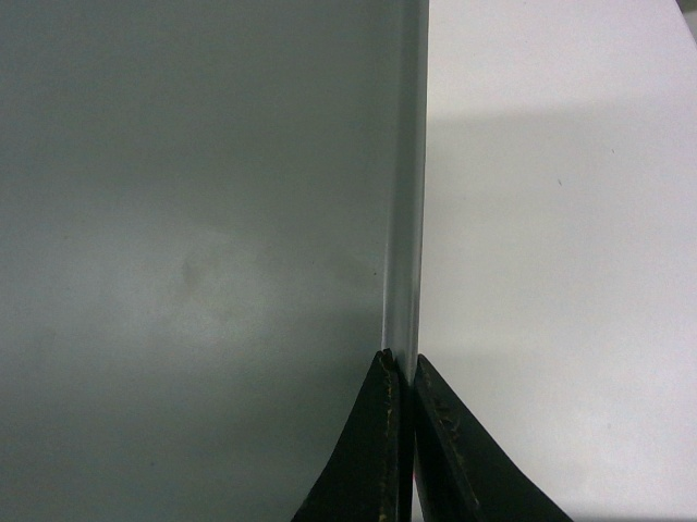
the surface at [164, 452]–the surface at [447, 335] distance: 17 cm.
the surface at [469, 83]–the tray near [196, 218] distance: 25 cm.
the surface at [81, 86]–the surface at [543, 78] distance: 27 cm.
